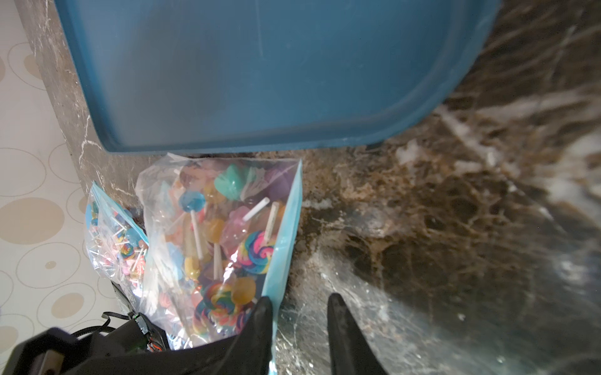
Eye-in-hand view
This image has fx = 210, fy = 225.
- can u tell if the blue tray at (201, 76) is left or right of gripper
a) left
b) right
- a
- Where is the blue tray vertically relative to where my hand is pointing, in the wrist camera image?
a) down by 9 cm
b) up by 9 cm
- b
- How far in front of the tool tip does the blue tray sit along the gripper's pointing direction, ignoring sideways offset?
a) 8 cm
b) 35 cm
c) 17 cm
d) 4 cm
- a
